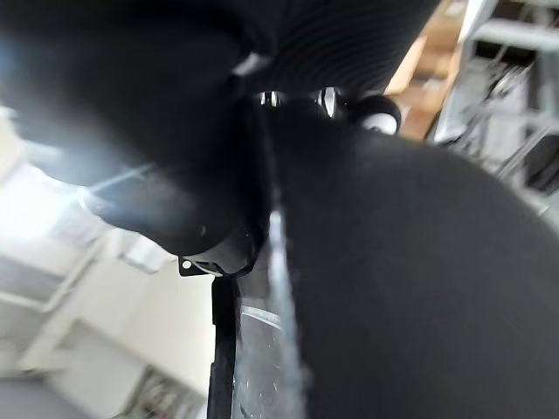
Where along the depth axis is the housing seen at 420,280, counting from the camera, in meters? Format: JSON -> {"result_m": 0.050}
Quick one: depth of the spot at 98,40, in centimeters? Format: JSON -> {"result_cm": 3.7}
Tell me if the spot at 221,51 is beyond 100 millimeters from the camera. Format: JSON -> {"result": false}
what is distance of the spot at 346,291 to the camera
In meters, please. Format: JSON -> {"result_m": 0.047}
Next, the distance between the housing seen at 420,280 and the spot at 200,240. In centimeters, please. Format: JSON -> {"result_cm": 4.9}
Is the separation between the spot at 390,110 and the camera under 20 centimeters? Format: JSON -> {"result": true}
